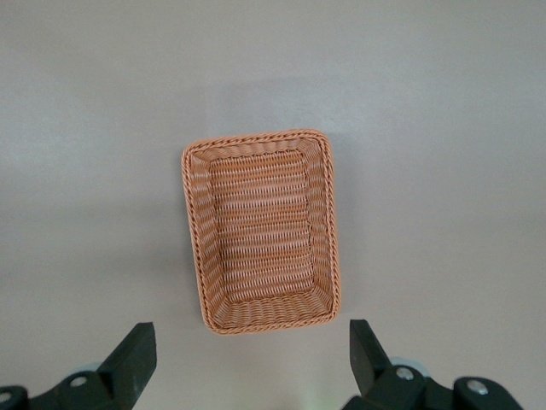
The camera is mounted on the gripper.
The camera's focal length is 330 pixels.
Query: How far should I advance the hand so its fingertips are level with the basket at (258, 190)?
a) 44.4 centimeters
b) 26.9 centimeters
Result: a)
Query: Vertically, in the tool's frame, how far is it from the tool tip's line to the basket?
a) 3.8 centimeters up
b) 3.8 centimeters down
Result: a)
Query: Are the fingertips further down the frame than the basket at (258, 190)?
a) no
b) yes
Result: b)
